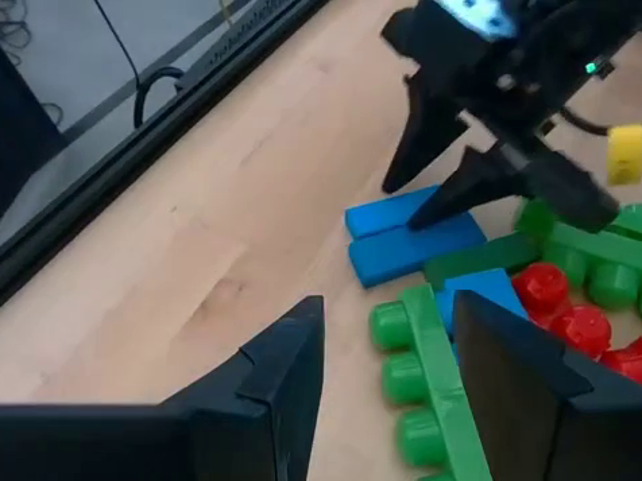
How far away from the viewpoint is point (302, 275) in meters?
0.297

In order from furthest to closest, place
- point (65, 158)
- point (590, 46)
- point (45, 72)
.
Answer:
point (45, 72)
point (65, 158)
point (590, 46)

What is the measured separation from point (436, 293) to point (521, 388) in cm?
20.6

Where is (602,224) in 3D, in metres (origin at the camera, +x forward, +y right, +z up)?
(0.210, 0.140, 0.008)

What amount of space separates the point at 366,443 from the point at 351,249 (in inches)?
4.70

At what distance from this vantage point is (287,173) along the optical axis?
1.144 ft

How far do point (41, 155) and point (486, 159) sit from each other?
161.1 cm

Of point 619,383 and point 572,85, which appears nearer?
point 619,383

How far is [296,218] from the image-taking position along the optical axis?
32.4 cm

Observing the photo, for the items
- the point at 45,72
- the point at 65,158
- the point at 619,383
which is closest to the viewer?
the point at 619,383

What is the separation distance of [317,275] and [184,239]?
0.101m

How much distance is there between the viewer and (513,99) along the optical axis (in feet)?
0.741

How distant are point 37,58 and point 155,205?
205.7 cm

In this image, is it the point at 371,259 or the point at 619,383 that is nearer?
the point at 619,383

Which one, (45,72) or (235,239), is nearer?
(235,239)

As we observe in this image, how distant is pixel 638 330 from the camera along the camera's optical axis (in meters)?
0.264

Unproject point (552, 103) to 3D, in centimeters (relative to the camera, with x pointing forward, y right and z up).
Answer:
(22.7, 12.4, 7.4)

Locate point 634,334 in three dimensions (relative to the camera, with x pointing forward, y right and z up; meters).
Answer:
(0.263, 0.197, -0.059)

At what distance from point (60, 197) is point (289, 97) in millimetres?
202

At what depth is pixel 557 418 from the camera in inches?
2.35

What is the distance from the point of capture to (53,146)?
4.987 ft

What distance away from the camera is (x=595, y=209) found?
0.651 ft

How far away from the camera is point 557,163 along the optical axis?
0.207m
